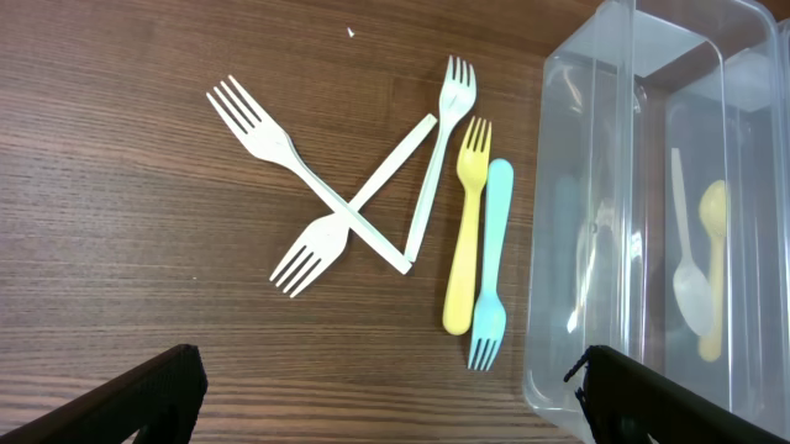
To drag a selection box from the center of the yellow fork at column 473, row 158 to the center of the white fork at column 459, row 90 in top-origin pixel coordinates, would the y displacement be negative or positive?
negative
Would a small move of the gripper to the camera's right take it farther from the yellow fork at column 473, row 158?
no
